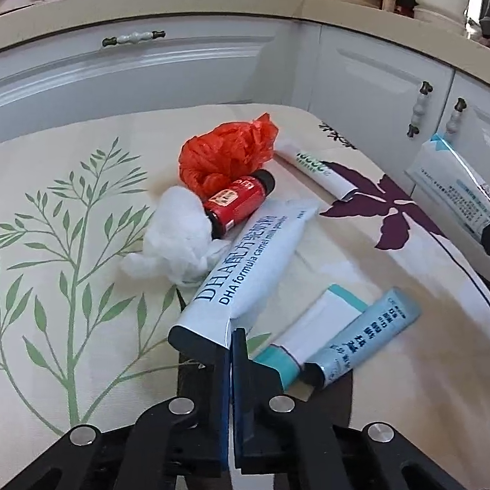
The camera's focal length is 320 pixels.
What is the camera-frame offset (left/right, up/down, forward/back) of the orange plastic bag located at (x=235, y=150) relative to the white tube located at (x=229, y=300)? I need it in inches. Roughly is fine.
right 0, up 4, forward 3

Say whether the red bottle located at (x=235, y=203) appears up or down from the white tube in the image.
up

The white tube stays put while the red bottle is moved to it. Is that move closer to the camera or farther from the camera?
closer

